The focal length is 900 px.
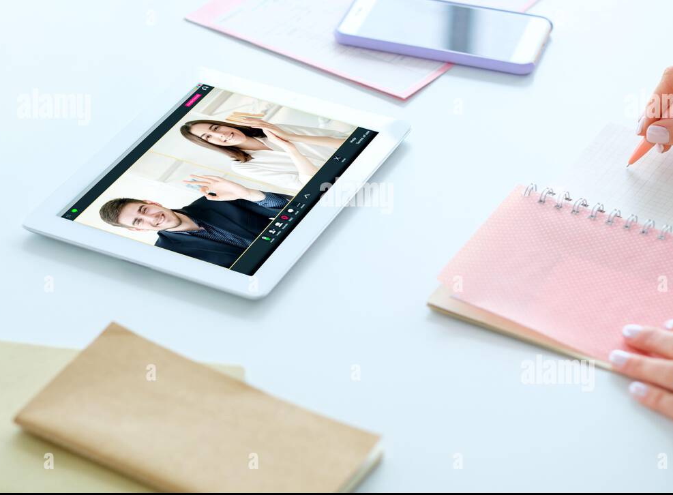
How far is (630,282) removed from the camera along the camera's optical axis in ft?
2.55

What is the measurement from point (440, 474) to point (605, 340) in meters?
0.19

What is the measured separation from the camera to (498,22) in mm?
1137

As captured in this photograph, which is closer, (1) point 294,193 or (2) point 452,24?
(1) point 294,193

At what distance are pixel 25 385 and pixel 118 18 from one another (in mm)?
644

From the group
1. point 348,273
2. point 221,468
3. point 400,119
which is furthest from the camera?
point 400,119

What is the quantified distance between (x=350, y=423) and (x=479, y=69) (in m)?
0.56

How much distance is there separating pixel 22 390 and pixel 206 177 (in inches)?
10.9

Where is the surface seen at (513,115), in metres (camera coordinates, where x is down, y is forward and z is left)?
(-0.15, 1.02, -0.20)

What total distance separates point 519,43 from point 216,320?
0.56 metres

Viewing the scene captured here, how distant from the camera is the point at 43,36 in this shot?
3.90 feet

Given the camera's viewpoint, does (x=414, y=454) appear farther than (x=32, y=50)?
No

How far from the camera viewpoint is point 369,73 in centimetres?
109

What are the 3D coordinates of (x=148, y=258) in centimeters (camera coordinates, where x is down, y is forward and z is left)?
(1, 82, 17)

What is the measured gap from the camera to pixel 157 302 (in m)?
0.80

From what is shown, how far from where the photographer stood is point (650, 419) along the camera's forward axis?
684mm

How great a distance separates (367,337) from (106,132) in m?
0.43

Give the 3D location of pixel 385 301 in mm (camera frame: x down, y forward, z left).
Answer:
(48, 795, -43)

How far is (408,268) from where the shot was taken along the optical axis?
2.71 feet

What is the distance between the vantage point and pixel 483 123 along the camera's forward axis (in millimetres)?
1010

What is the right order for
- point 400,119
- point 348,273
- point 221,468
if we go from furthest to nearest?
1. point 400,119
2. point 348,273
3. point 221,468

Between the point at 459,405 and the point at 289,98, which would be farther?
the point at 289,98

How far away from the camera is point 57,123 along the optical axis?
3.38 ft
